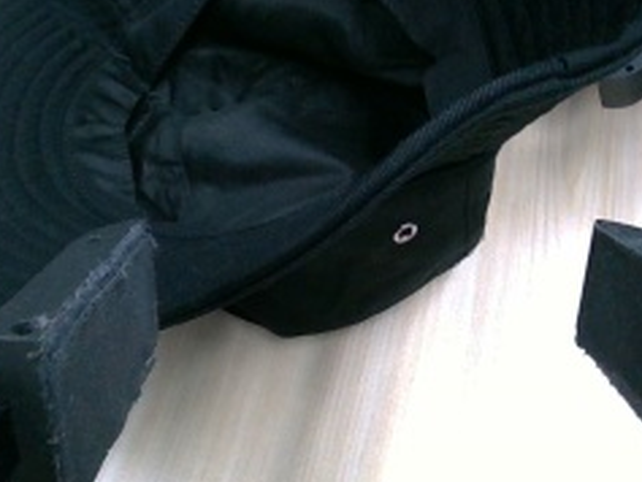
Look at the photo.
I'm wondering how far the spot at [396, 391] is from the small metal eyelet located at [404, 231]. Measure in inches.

3.1 inches

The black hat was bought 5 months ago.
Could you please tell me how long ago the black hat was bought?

The black hat was bought 5 months ago.

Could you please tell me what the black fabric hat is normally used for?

Wearing on the head

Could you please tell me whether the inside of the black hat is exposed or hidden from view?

The inside of the black hat is exposed to view.

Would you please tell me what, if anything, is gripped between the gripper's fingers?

Nothing is gripped, as the fingers are spread apart.

